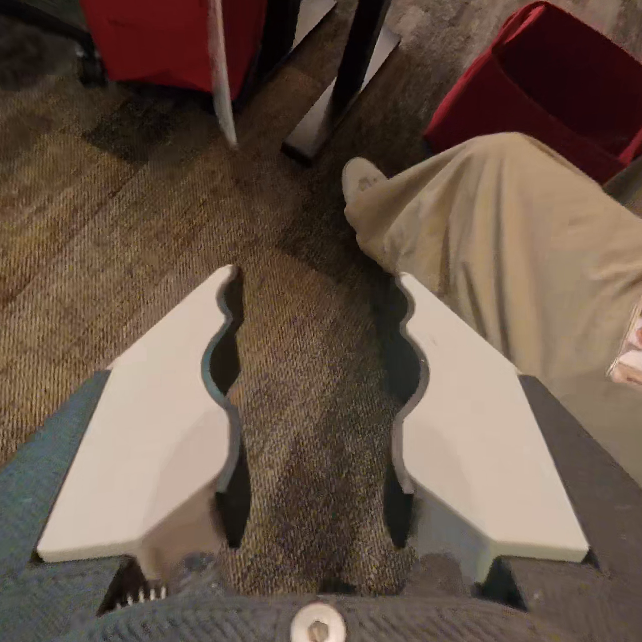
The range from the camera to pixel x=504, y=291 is 27.2 cm.
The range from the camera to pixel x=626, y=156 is 98.9 cm.
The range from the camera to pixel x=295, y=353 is 86.6 cm.
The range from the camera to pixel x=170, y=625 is 5.1 cm.
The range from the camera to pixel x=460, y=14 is 144.7 cm.
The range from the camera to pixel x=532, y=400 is 8.7 cm.
